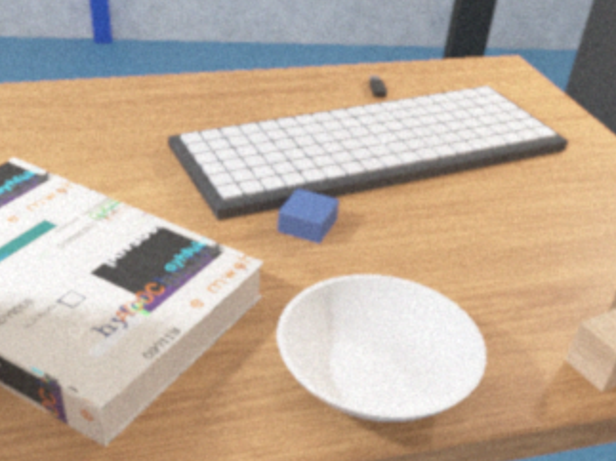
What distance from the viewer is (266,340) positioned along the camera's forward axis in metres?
0.501

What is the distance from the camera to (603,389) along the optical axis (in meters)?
0.483

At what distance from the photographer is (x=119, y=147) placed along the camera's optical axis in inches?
27.58

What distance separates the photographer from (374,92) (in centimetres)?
82.2

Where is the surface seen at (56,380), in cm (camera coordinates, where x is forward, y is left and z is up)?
(41.5, 14.2, -8.4)

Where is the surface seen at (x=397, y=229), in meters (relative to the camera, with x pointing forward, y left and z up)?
(0.622, -0.073, 0.000)

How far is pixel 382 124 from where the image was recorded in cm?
74.4

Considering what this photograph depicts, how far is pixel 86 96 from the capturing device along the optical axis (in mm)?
783

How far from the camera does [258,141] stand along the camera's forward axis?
692 millimetres

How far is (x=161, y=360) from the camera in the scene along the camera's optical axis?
44.4 centimetres

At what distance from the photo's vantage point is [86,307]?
1.534 feet
